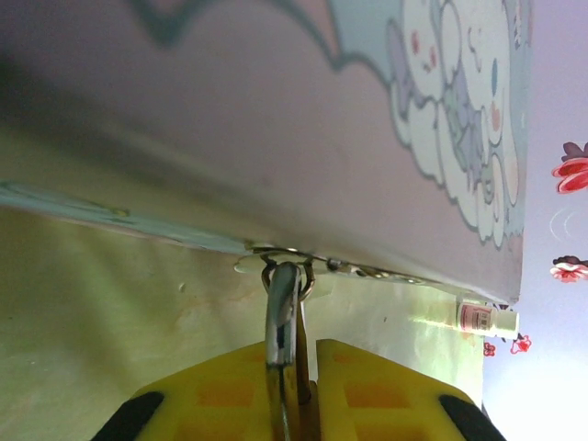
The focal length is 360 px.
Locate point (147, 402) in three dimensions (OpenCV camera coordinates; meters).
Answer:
(-0.025, 0.031, 0.061)

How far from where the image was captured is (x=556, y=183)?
505mm

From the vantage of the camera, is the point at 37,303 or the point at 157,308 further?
the point at 157,308

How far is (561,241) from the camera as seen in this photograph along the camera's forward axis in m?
0.50

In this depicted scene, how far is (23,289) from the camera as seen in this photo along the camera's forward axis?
0.234ft

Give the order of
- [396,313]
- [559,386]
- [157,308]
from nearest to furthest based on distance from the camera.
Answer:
[157,308], [396,313], [559,386]

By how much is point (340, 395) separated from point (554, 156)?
58.7cm

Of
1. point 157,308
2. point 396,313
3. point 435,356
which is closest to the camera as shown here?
point 157,308

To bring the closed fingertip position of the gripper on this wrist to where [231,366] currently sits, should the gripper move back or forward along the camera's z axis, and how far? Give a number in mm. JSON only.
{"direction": "back", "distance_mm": 21}

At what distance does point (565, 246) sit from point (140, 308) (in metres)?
0.58

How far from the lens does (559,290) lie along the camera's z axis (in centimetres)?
49.4

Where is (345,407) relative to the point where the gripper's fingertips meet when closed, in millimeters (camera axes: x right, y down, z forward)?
(8, 1, -35)

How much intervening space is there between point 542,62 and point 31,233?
2.167 ft

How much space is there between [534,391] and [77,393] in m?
0.61

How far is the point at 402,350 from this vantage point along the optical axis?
24.1cm

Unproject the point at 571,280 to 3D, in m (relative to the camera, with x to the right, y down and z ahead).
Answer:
(0.379, 0.082, 0.487)

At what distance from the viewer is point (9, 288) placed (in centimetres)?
7.0

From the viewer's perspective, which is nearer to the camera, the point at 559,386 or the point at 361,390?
the point at 361,390

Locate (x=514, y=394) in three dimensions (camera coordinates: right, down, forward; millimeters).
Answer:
(321, 253, 519)

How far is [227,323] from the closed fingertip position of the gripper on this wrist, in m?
0.03

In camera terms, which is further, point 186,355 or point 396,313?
point 396,313

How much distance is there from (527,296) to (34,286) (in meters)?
0.60

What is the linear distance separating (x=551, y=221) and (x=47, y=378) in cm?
59.9

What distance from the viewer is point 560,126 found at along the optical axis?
507 mm

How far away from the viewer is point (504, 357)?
20.82 inches

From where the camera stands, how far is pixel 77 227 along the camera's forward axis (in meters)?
0.08

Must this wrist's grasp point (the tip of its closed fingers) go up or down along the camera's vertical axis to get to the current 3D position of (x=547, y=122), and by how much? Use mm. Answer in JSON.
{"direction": "up", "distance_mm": 171}
